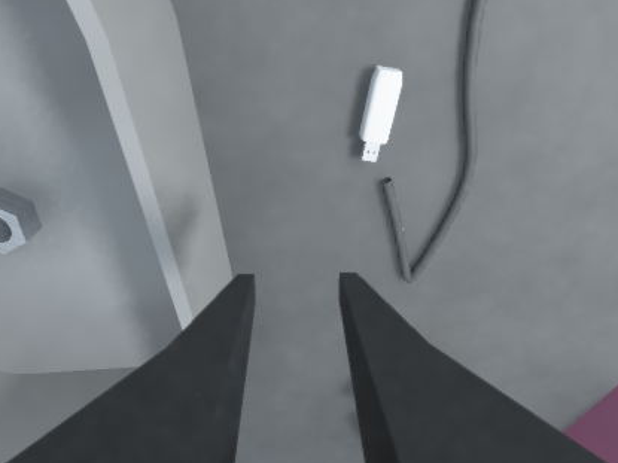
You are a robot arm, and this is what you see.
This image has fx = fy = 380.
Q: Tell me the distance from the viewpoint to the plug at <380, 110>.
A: approximately 19.8 centimeters
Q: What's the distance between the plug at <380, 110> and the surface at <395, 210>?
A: approximately 6.7 centimeters
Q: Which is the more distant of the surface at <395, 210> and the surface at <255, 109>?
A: the surface at <395, 210>
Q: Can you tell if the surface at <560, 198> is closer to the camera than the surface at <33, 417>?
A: yes
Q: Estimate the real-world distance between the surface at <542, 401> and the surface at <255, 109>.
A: approximately 36.7 centimeters
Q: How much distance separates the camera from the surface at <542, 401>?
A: approximately 36.8 centimeters
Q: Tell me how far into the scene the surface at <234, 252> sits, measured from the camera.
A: approximately 26.0 centimeters
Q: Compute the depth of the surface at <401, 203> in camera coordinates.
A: approximately 24.4 centimeters
